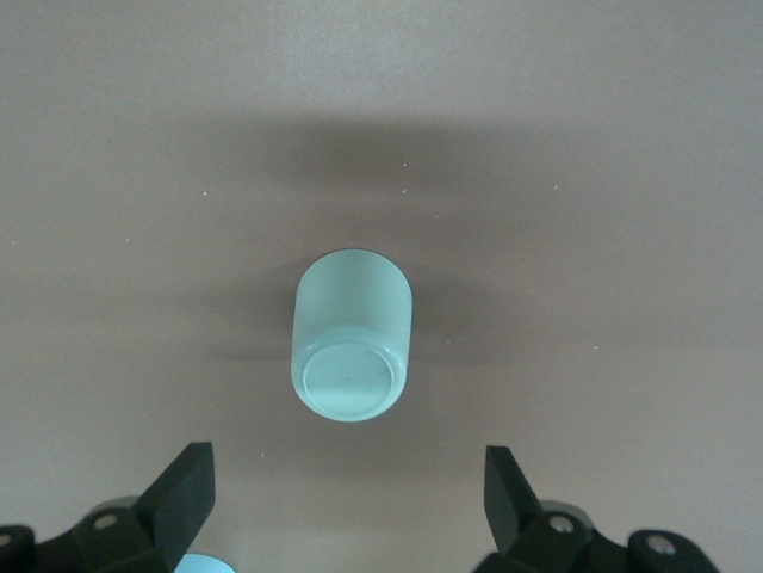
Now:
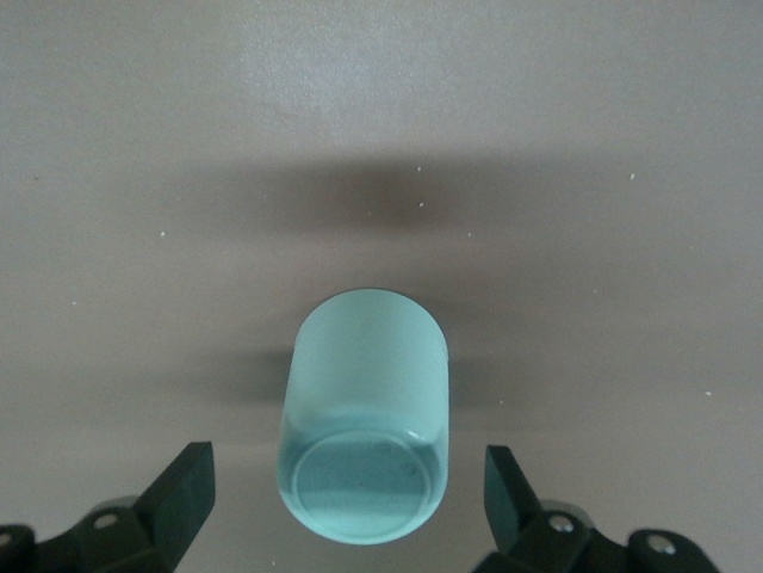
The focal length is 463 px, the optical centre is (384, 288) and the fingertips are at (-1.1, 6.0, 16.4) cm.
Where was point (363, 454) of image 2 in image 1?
[352, 358]
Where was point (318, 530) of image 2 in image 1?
[317, 409]
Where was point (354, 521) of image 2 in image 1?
[343, 403]
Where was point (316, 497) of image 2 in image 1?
[317, 385]
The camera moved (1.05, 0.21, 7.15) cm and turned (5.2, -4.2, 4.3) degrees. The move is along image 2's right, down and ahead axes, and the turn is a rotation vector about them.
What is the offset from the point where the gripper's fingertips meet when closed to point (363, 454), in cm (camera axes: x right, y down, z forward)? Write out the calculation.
In image 1: (352, 358)
Lens distortion: small
With the camera's turn undone = (352, 358) rotated by (-5.2, 4.2, -4.3) degrees = (393, 402)
Parallax in y = 402 - 454 = -52 px
Pixels from centre = 402 - 288 = 114 px
Depth = (focal length * move down - pixels from centre * move ahead) / parallax = (463 * 0.21 - 114 * 7.15) / (-52) = (97.23 - 815.1) / (-52) = -717.87 / (-52) = 13.8 cm
Right of the camera = (x - centre x) * depth / focal length = (363 - 384) * 13.8 / 463 = -0.6 cm
Down from the camera = (y - centre y) * depth / focal length = (454 - 288) * 13.8 / 463 = 4.9 cm
Offset = (right, down, depth) - fingertips = (-0.6, 4.9, 13.8) - (-1.1, 6.0, 16.4) = (0.5, -1.1, -2.6) cm
Between the fingers? maybe
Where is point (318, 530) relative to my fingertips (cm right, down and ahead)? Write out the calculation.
In image 1: (317, 409)
Lens distortion: small
With the camera's turn undone = (317, 409) rotated by (-5.2, 4.2, -4.3) degrees = (361, 458)
Parallax in y = 458 - 530 = -72 px
Pixels from centre = 458 - 288 = 170 px
Depth = (focal length * move down - pixels from centre * move ahead) / parallax = (463 * 0.21 - 170 * 7.15) / (-72) = (97.23 - 1215.5) / (-72) = -1118.27 / (-72) = 15.5 cm
Right of the camera = (x - centre x) * depth / focal length = (318 - 384) * 15.5 / 463 = -2.2 cm
Down from the camera = (y - centre y) * depth / focal length = (530 - 288) * 15.5 / 463 = 8.1 cm
Offset = (right, down, depth) - fingertips = (-2.2, 8.1, 15.5) - (-1.1, 6.0, 16.4) = (-1.1, 2.1, -0.9) cm
Between the fingers? no
